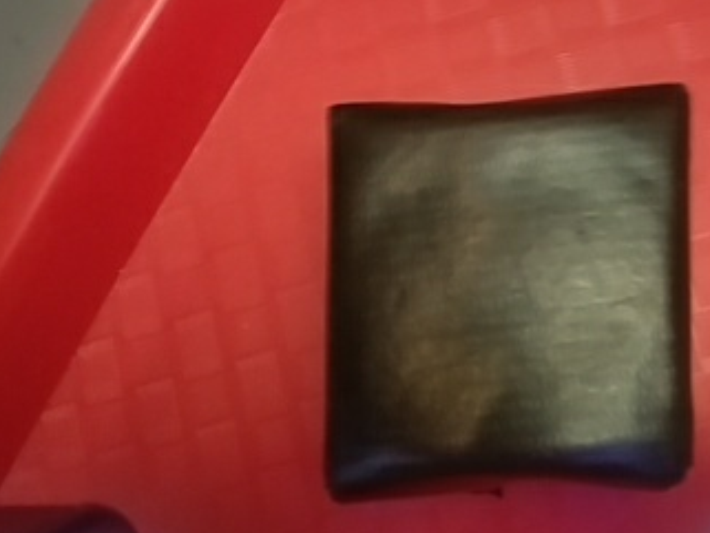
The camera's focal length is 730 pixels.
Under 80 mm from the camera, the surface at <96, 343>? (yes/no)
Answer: no
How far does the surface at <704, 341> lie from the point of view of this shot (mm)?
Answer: 94 mm
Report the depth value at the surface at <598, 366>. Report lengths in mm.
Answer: 75 mm
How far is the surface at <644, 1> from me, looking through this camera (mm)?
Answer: 101 mm
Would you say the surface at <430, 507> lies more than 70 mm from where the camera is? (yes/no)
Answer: yes
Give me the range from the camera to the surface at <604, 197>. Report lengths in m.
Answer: 0.077 m
